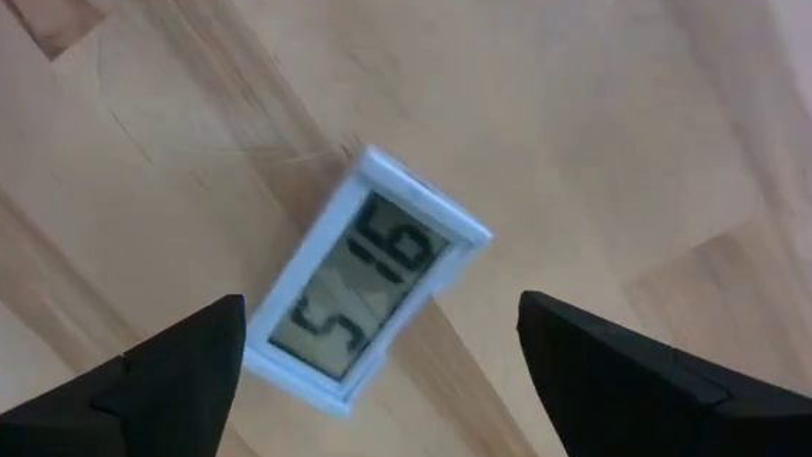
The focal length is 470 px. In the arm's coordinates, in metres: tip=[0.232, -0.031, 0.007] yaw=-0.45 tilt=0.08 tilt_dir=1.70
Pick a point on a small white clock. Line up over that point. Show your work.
Small white clock: at (362, 283)
Where the gripper would land: (391, 299)
Error right in the image ≈ -0.008 m
Error up in the image ≈ 0.004 m
Image right, in the arm's axes = (cos(yaw), sin(yaw)) = (cos(-0.45), sin(-0.45)) = (0.900, -0.435)
Image up, in the arm's axes = (-sin(yaw), cos(yaw)) = (0.435, 0.900)
Move = error right × image right + error up × image up = -0.008 × (0.900, -0.435) + 0.004 × (0.435, 0.900) = (-0.005, 0.007) m
Target = tip + move = (0.232, -0.031) + (-0.005, 0.007) = (0.227, -0.024) m
Distance to move = √((-0.005)² + 0.007²) = 0.009 m
Already lined up (within 0.02 m)? 0.009 < 0.02, so yes
